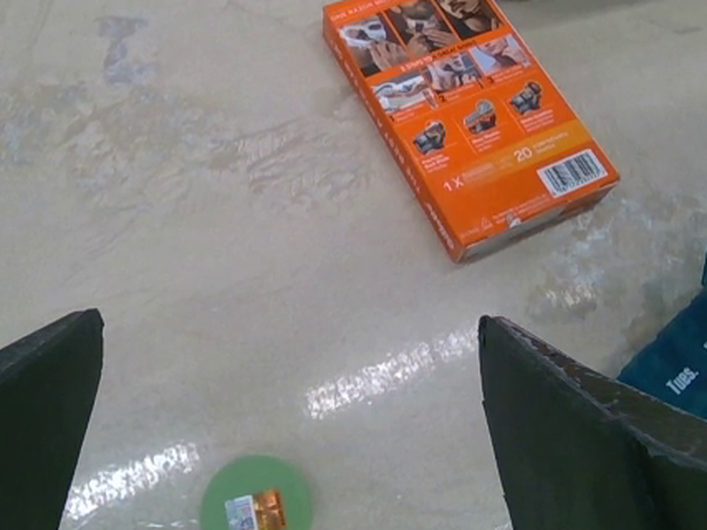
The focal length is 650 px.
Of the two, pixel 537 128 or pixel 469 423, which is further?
pixel 537 128

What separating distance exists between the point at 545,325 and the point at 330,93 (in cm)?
18.4

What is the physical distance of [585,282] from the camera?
35.5 cm

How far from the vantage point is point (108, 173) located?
0.36 meters

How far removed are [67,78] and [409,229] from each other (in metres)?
0.23

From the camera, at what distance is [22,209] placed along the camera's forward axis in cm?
35.4

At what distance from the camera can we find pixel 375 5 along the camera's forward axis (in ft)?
1.26

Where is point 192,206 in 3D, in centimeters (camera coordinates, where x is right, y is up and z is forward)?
(-9.1, 3.3, 36.0)

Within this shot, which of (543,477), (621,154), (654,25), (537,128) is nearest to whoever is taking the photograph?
(543,477)

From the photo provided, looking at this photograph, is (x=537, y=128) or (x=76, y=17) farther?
(x=76, y=17)

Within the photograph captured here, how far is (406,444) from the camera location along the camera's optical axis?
320mm

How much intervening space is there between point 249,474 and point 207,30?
0.27m

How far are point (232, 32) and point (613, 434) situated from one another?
0.38 meters

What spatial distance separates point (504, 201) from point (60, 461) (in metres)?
0.27

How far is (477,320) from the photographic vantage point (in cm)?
34.4

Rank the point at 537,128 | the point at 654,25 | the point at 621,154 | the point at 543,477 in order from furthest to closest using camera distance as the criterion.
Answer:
the point at 654,25
the point at 621,154
the point at 537,128
the point at 543,477

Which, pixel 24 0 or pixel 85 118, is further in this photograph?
pixel 24 0

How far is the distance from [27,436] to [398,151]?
0.28 meters

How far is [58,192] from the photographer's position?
0.36 m

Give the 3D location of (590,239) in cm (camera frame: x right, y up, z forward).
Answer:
(13.1, 1.5, 36.4)

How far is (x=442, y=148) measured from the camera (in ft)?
1.15

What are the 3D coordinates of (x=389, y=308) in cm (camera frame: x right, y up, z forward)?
(1.9, -2.3, 34.4)

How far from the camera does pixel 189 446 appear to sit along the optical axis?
314 mm
